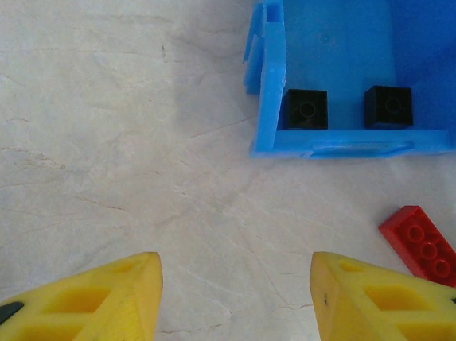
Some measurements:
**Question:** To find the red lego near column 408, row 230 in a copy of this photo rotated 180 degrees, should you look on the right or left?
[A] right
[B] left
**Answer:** [B] left

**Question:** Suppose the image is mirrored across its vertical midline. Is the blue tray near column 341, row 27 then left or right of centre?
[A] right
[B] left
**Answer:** [B] left

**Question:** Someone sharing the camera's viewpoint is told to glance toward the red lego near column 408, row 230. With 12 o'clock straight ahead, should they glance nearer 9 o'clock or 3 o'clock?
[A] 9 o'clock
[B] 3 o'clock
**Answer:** [B] 3 o'clock

